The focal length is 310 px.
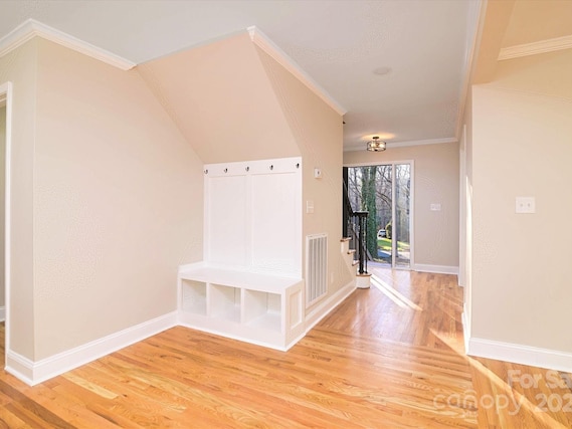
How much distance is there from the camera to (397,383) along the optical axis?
2.02 meters

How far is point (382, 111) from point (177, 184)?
8.80 ft

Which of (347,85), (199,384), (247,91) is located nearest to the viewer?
(199,384)

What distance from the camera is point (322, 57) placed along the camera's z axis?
2.51 meters

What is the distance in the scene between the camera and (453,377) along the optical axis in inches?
81.7

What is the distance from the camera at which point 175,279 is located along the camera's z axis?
3.09 meters

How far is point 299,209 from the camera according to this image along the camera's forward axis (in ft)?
9.49

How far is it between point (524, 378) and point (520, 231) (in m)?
1.01

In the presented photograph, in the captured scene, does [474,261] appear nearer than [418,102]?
Yes

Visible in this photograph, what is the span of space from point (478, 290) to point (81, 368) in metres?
3.02

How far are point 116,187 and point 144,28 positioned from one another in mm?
1212

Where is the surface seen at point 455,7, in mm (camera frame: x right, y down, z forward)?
(1043, -1272, 1866)

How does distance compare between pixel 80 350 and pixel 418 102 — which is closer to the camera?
pixel 80 350

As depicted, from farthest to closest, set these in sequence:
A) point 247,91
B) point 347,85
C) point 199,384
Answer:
point 347,85, point 247,91, point 199,384

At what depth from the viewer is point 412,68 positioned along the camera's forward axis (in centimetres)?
272

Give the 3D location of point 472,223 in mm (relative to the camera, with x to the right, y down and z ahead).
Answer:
(1484, 71, 2411)

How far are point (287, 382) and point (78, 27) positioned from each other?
2.77 meters

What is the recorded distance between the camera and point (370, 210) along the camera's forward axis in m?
6.42

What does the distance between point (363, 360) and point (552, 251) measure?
1590mm

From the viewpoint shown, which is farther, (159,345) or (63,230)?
(159,345)

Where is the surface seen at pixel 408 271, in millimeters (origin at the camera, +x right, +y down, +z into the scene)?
(2313, 1079, 5743)

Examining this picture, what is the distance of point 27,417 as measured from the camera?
1711 mm

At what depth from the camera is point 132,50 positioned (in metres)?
2.37
